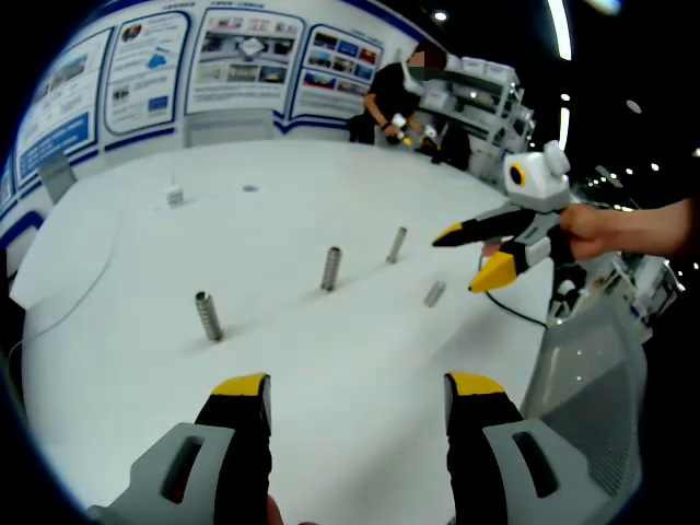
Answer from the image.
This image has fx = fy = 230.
Tell me if point x=303, y=370 is farther away than point x=322, y=454. Write 1 for yes and 0 for no.

1

How far do you reckon point x=322, y=454 is from point x=433, y=233?

446 millimetres

Tell me the distance from the viewpoint to point x=340, y=311.

253 millimetres

Guess how far point x=306, y=438 is from the lens.

141 millimetres

What depth would a depth sensor at the camera report for point x=383, y=298?

286 millimetres

how far behind point x=523, y=208, depth-wise, is point x=433, y=233?

260 millimetres

